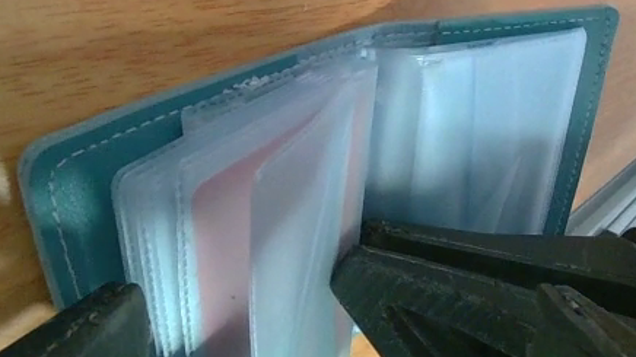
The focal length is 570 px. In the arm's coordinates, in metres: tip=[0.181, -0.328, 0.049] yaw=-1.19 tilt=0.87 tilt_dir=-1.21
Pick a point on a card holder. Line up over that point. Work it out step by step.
Card holder: at (229, 184)
Going straight down, the gripper lands at: (247, 256)
Error right in the image ~ 0.000 m
Error up in the image ~ 0.016 m
Image right, in the arm's axes = (cos(yaw), sin(yaw)) = (cos(-1.19), sin(-1.19)) = (0.372, -0.928)
Image up, in the arm's axes = (-sin(yaw), cos(yaw)) = (0.928, 0.372)
Move = error right * image right + error up * image up = 0.000 * (0.372, -0.928) + 0.016 * (0.928, 0.372) = (0.015, 0.006) m
Target = tip + move = (0.181, -0.328) + (0.015, 0.006) = (0.196, -0.322) m
Length of the move = sqrt(0.015**2 + 0.006**2) = 0.016 m
Lined up already (within 0.02 m)? 0.016 < 0.02, so yes
